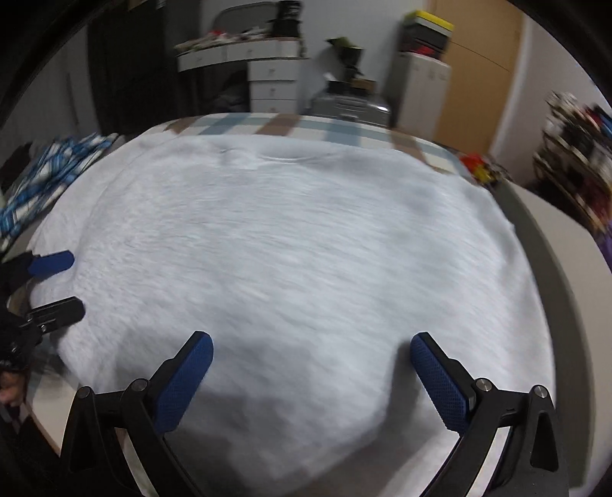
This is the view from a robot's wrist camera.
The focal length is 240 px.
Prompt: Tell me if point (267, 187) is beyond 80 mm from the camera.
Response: yes

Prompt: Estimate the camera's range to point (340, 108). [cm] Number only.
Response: 110.3

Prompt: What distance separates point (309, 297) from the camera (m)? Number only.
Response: 0.127

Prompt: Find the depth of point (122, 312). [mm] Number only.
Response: 114

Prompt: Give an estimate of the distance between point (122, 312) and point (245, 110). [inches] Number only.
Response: 71.3

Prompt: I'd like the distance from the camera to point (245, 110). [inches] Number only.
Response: 56.4

